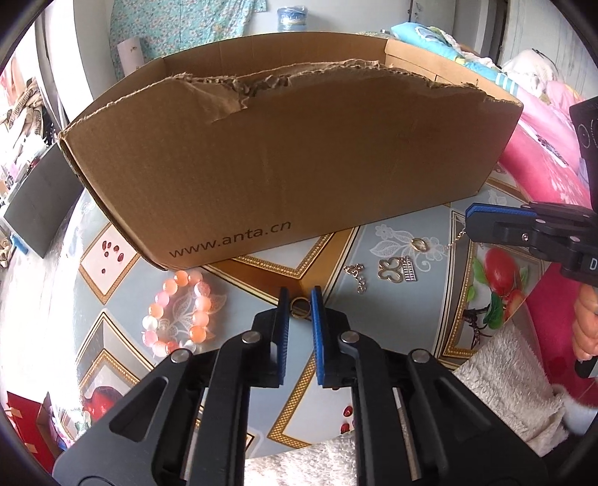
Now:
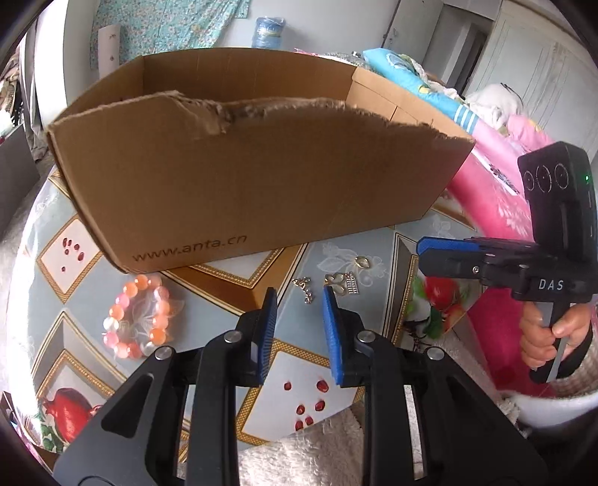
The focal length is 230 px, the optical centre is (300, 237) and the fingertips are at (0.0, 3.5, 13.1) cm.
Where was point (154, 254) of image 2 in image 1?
[192, 249]
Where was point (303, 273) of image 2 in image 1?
[355, 259]
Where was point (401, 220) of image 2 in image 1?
[456, 196]
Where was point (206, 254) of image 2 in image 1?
[248, 245]
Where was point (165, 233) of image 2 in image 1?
[200, 226]
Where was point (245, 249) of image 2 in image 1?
[291, 236]
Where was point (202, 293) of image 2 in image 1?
[246, 286]
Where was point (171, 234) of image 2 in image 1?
[207, 227]
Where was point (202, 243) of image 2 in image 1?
[242, 233]
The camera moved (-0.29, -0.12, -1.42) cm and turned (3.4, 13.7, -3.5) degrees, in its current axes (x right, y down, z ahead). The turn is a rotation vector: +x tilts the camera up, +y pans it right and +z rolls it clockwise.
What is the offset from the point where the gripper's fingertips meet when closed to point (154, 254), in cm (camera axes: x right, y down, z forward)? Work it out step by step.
In image 1: (192, 249)
Lens distortion: too large to triangulate
Estimated depth ≈ 12.1 cm
Right of the camera ≈ -9.1 cm
Down from the camera ≈ 1.0 cm
Offset = (right, down, depth) - fingertips = (-9.1, 1.0, 12.1) - (0.0, 3.5, 13.1) = (-9.1, -2.5, -1.0) cm
Between the fingers? no
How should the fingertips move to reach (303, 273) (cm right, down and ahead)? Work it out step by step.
In image 1: (355, 259)
Lens distortion: small
Corrected for the turn = (355, 259) rotated by (-3.4, -13.7, 3.5) degrees = (297, 274)
Shift in x = 297 - 303 = -6 px, too small to triangulate
Estimated depth ≈ 16.4 cm
Right of the camera = (x - centre x) × depth / focal length = (303 - 300) × 16.4 / 230 = 0.2 cm
Down from the camera = (y - centre y) × depth / focal length = (273 - 237) × 16.4 / 230 = 2.6 cm
Offset = (right, down, depth) - fingertips = (0.2, 2.6, 16.4) - (0.0, 3.5, 13.1) = (0.2, -0.9, 3.3) cm
Between the fingers? no
